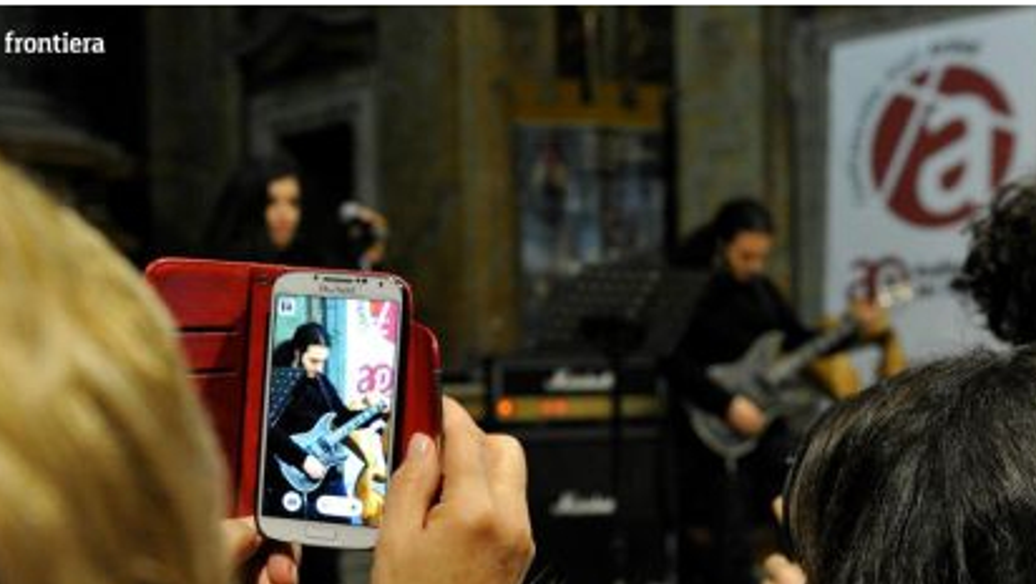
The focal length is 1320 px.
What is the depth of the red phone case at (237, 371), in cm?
82.1
